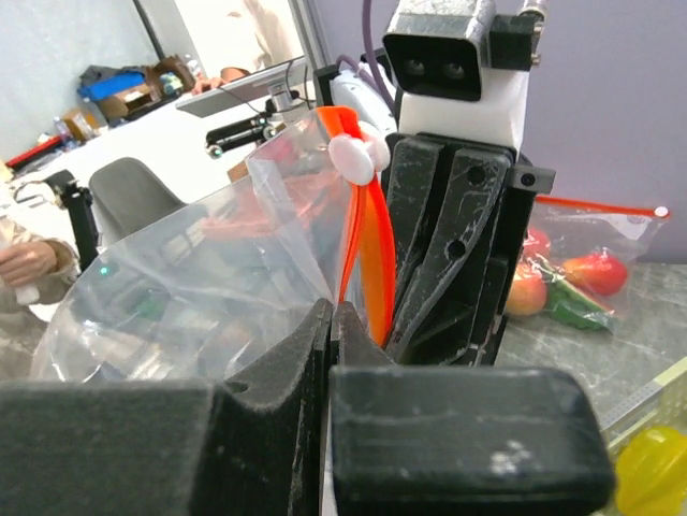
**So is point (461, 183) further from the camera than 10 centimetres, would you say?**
Yes.

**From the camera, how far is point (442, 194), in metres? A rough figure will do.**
Maybe 0.19 metres.

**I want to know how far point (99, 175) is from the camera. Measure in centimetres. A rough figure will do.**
218 centimetres, roughly.

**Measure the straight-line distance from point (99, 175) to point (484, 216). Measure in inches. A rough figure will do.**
It comes to 97 inches.

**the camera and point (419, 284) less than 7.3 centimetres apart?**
No.

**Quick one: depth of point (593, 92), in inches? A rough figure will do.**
That's 23 inches.

